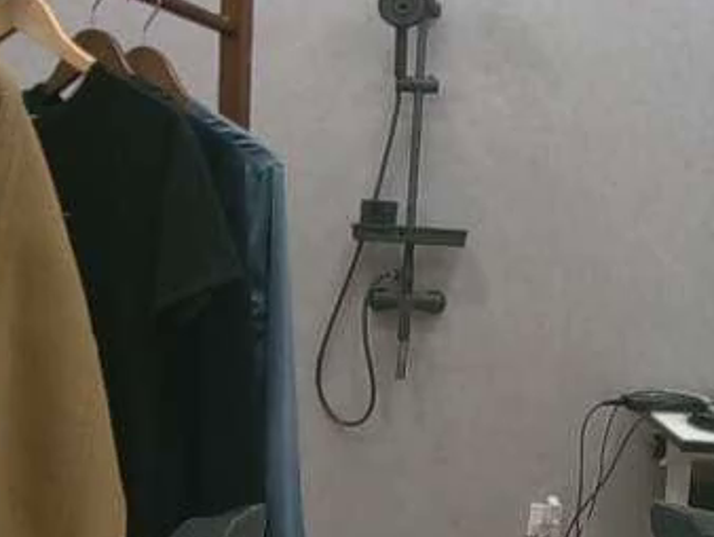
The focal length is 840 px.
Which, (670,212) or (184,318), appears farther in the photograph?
(670,212)

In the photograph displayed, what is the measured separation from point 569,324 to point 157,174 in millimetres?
1410

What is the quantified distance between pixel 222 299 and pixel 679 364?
1.491 metres

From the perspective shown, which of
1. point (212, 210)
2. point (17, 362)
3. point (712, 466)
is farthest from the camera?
point (712, 466)

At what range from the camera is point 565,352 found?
2.086m

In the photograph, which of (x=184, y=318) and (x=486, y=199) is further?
(x=486, y=199)

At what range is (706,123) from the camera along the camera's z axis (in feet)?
6.696

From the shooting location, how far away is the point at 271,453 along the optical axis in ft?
3.333

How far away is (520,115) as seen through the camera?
2085mm

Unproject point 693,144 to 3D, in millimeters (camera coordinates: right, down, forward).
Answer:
(838, -306, 2045)

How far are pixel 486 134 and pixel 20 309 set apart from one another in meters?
1.576

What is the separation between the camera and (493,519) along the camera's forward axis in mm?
2113

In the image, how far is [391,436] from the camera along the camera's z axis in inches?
83.97

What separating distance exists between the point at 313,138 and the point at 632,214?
82.1 centimetres

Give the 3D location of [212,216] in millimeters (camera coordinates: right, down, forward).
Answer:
(-152, -53, 910)

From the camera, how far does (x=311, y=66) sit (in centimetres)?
213.1

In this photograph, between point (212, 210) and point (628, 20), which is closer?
point (212, 210)

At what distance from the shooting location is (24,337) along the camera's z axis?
0.680 metres

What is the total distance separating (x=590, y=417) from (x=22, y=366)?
166.6cm

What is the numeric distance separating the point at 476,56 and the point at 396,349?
0.759 meters

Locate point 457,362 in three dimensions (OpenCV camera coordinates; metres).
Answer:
(0.258, 0.242, 2.113)

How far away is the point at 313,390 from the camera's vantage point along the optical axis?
7.009ft

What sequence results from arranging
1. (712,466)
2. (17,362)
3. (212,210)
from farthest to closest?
(712,466) > (212,210) > (17,362)
